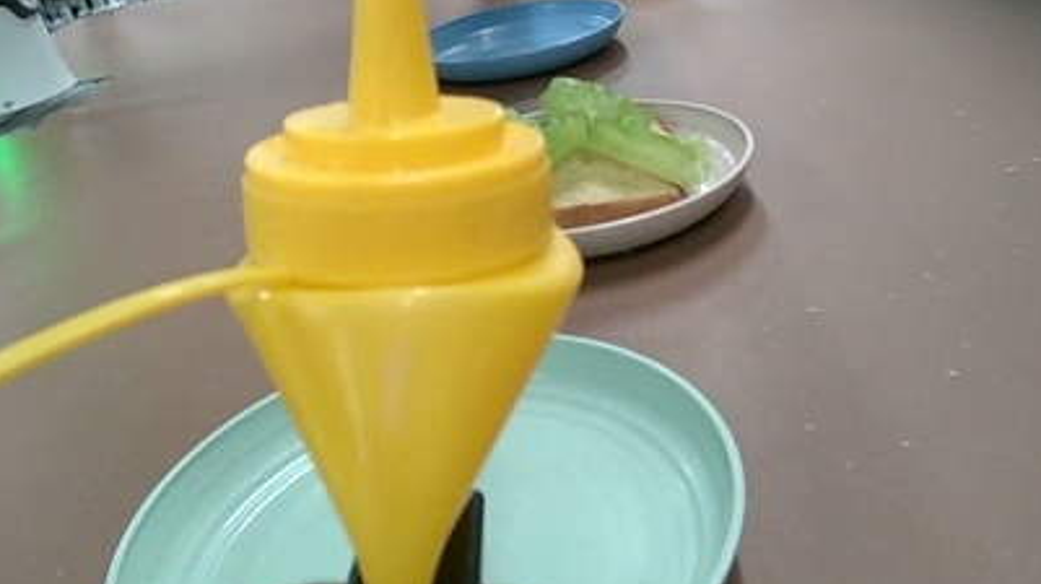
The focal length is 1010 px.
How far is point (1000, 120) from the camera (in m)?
0.58
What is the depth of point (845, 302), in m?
0.43
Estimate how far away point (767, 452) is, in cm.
34.8
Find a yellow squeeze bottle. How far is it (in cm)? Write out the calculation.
Location: (398, 201)
Endpoints: (274, 377), (577, 285)
Size in the image = √((577 − 274)² + (377 − 285)²) = 317 px
True size ≈ 3.6 cm
Distance from the camera = focal length × true size / size in the image = 1010 × 3.6 / 317 = 11.5 cm
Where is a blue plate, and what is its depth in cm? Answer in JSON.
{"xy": [489, 32], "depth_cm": 95.7}
